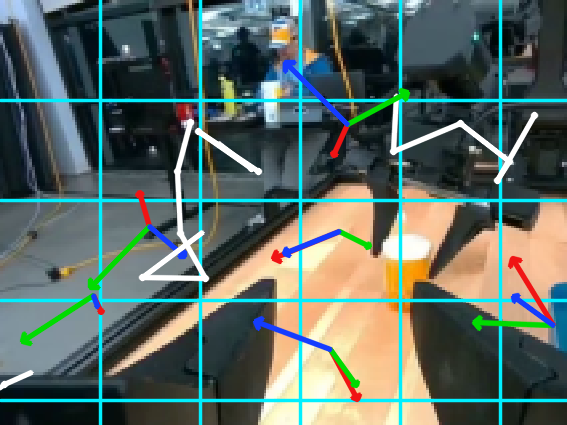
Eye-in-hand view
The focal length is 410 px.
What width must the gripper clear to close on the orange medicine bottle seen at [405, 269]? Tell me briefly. The orange medicine bottle seen at [405, 269] has a width of 39 millimeters.
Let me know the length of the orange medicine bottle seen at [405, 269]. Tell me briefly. Judging from the image, the orange medicine bottle seen at [405, 269] is about 76 millimeters long.
